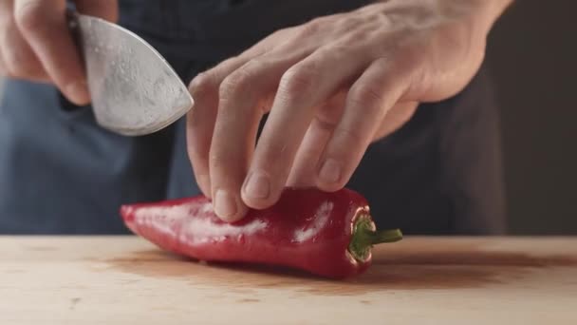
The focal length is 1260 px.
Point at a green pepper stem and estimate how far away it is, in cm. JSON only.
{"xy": [369, 238], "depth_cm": 65.2}
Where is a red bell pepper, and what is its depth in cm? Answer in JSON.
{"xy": [269, 232], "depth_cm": 66.1}
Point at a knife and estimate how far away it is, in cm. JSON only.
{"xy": [127, 78], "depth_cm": 70.3}
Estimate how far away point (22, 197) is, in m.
0.898
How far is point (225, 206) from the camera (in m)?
0.648
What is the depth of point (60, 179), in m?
0.890
